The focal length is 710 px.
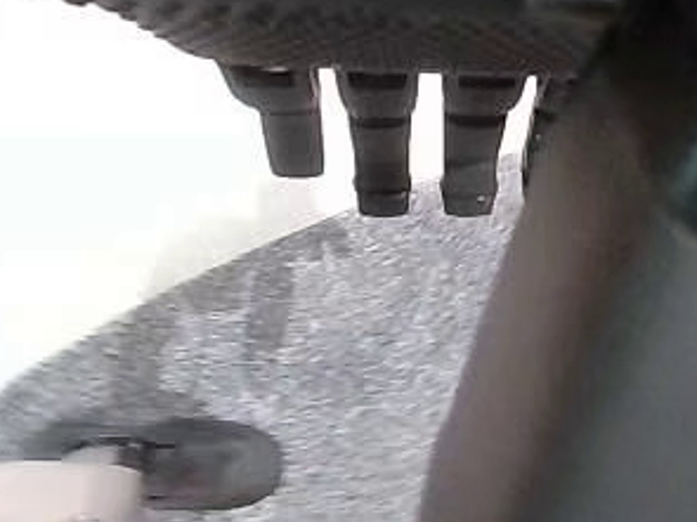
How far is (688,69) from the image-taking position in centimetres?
4.8

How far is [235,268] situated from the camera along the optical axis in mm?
627

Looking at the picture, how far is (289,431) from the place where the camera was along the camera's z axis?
24.10 inches

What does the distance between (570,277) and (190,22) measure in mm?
47

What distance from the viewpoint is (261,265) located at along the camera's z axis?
631 millimetres

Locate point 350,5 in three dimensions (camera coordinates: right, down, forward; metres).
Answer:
(0.000, -0.023, 0.064)

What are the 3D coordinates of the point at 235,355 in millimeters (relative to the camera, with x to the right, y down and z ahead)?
(-95, 78, 615)

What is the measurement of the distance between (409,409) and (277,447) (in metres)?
0.117

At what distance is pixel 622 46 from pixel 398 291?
1.950 feet

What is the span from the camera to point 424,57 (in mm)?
79

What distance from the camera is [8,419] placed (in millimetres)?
582

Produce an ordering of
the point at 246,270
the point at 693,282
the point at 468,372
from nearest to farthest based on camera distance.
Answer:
the point at 693,282 → the point at 468,372 → the point at 246,270

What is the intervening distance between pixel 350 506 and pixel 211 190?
29.6 centimetres

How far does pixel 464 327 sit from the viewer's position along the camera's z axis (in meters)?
0.651

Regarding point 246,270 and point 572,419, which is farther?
point 246,270

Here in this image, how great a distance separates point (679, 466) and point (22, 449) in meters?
0.610

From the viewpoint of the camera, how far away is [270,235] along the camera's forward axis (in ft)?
2.089

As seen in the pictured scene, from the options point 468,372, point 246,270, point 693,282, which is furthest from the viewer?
point 246,270

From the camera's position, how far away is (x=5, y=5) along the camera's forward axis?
64.0 cm

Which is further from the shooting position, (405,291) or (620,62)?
(405,291)

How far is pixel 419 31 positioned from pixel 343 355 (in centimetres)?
57.0

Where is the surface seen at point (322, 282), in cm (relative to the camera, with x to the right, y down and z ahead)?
(-2.3, 1.8, 63.7)
